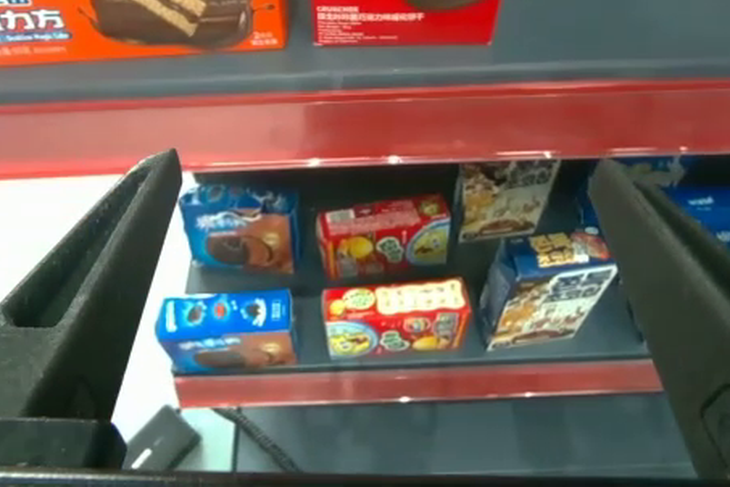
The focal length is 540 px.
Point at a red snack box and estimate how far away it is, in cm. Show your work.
Location: (395, 318)
Opposite edges: (326, 324), (468, 312)
Size in pixels = √((468 - 326)² + (324 - 312)²) = 143 px
Real size ≈ 14.2 cm
Distance from the camera = focal length · real size / size in pixels = 540 · 14.2 / 143 = 53.6 cm
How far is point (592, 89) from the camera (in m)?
0.257
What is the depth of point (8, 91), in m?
0.259
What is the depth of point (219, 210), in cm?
56.8
